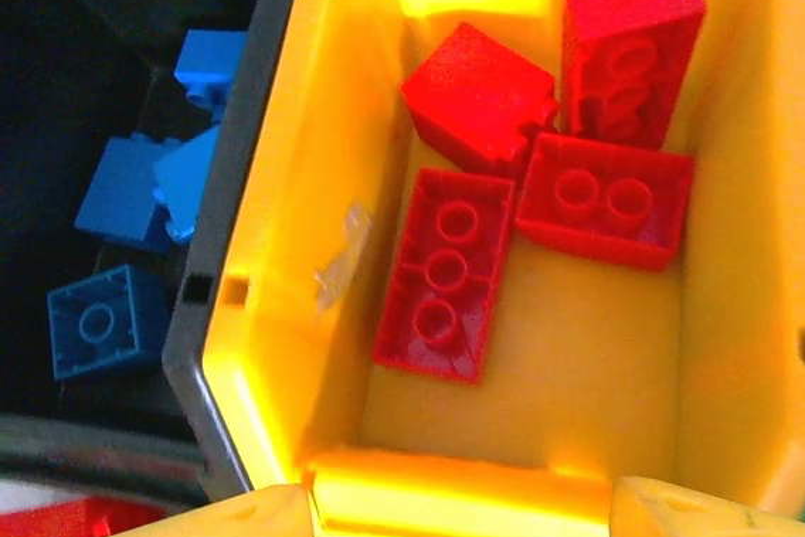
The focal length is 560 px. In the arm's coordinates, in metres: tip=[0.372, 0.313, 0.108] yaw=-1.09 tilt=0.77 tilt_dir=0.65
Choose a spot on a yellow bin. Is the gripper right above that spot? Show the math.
Yellow bin: pixel (466, 503)
Spot straight below the gripper: (489, 498)
Error right in the picture ≈ -0.005 m
Error up in the picture ≈ -0.002 m
Picture right, in the arm's axes = (cos(yaw), sin(yaw)) = (cos(-1.09), sin(-1.09)) = (0.462, -0.887)
Picture up, in the arm's axes = (-sin(yaw), cos(yaw)) = (0.887, 0.462)
Move = error right · picture right + error up · picture up = -0.005 · (0.462, -0.887) + (-0.002) · (0.887, 0.462) = (-0.004, 0.004) m
Target = tip + move = (0.372, 0.313) + (-0.004, 0.004) = (0.368, 0.317) m
Length of the move = √((-0.004)² + 0.004²) = 0.006 m
Lined up (within 0.02 m)? 0.006 < 0.02, so yes
